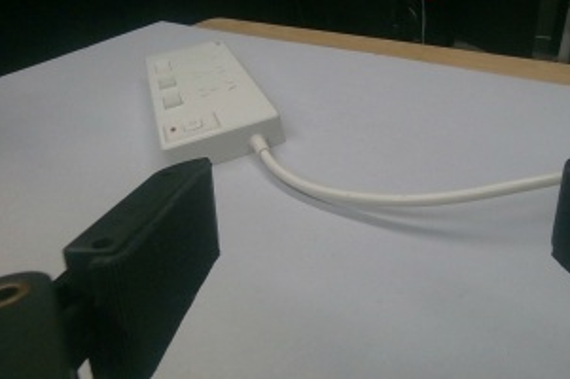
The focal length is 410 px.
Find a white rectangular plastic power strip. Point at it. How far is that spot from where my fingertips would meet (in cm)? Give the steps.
Where the fingertips would meet: pixel (370, 183), depth ≈ 11.2 cm
White rectangular plastic power strip: pixel (214, 108), depth ≈ 31.9 cm
Forward = object depth - fingertip depth = 31.9 - 11.2 = 20.7 cm
Right of the fingertips ≈ -10.4 cm
Down from the fingertips ≈ -4.2 cm
Total distance = sqrt(forward^2 + right^2 + down^2) = sqrt(20.7^2 + (-10.4)^2 + (-4.2)^2) = 23.5 cm
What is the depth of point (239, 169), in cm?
28.8
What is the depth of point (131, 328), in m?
0.061
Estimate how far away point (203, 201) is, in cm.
8.8
